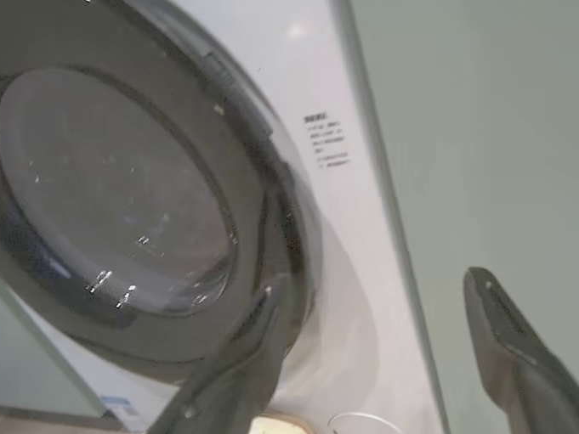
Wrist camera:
- Along the viewing direction, how far away is pixel (296,138), in centimetres? Just the number.
= 36.4
- How far is pixel (315,340) from me, looking through this camera, in centimetres? Just the number.
= 49.1
- Distance between pixel (470,171) and pixel (126,413) please
(in centimetres) Just the number.
= 74.3
- Which object has the greater depth, pixel (126,413) or pixel (470,171)?
= pixel (126,413)
